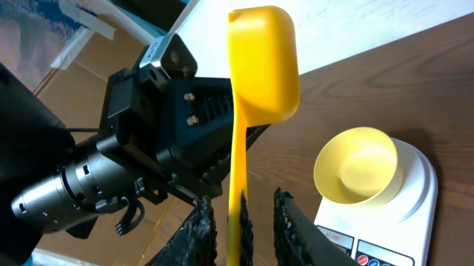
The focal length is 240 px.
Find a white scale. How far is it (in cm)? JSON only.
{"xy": [382, 235], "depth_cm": 30.7}
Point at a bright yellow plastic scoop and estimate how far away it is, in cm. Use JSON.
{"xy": [262, 43], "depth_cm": 10.0}
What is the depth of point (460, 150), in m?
0.312
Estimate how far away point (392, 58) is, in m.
0.484
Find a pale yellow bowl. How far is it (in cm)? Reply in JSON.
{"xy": [358, 168], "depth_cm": 36.4}
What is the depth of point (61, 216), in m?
0.158
